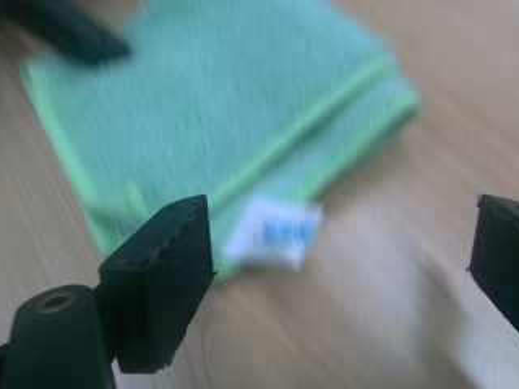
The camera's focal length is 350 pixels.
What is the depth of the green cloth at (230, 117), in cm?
14.1
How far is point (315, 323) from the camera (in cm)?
11.6
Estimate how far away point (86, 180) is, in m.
0.138
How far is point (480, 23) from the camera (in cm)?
17.7
